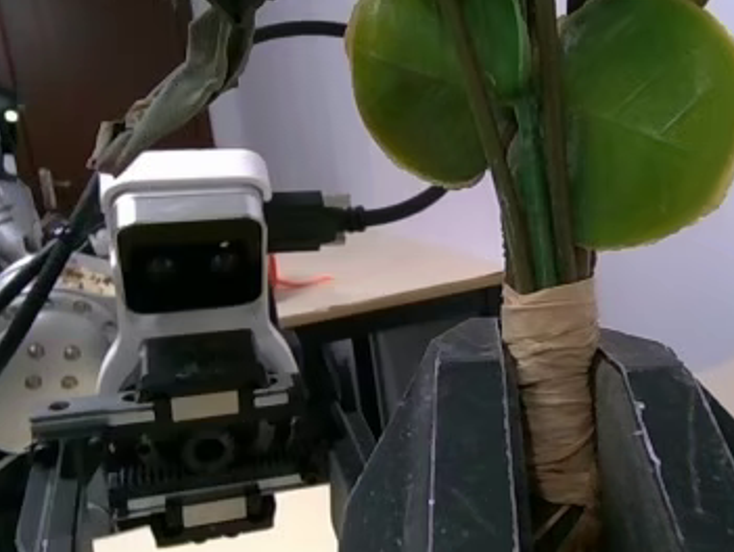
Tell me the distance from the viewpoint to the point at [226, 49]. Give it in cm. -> 12.1 cm
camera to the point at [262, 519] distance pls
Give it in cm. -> 27.4 cm
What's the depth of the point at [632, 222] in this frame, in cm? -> 8.4 cm
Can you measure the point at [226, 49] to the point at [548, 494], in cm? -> 7.7 cm
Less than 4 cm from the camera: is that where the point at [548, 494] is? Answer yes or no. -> no
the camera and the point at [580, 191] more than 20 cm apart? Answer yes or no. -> no
